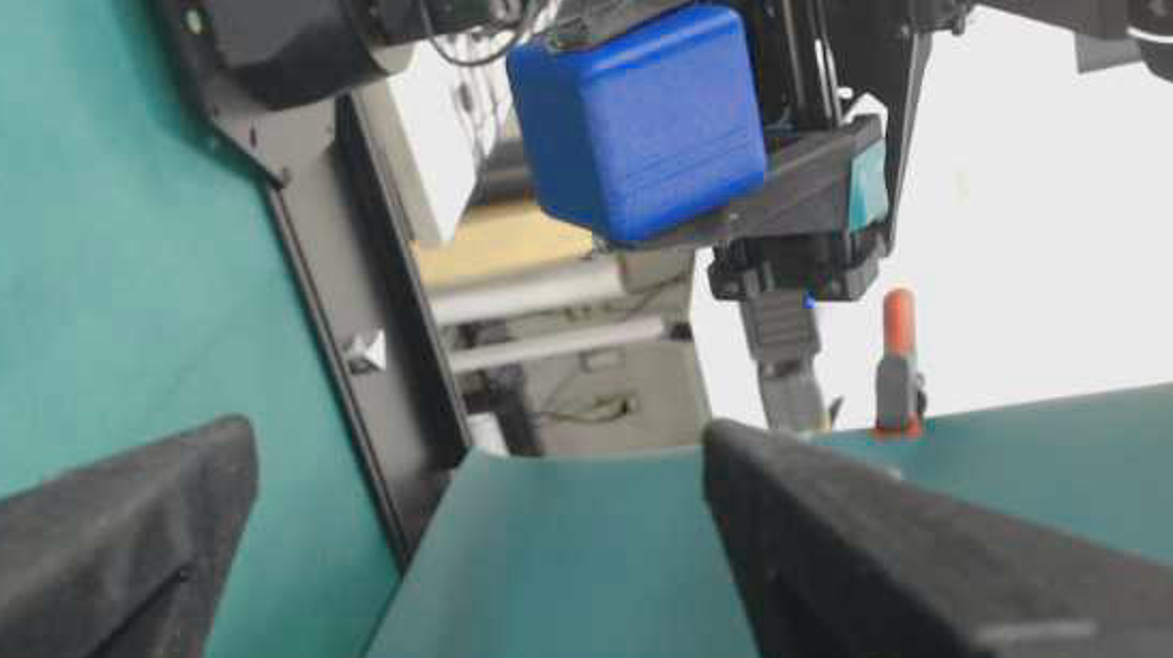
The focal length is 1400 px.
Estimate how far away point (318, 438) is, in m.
0.799
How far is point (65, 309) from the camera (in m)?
0.581
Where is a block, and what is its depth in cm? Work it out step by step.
Position in the image: (642, 118)
Edge pixels: (523, 155), (758, 104)
Apparent size = sqrt((758 - 523)^2 + (155 - 104)^2) = 240 px
Real size: about 5.2 cm
Distance = focal length * real size / apparent size = 1400 * 5.2 / 240 = 30.3 cm
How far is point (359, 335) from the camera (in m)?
0.850
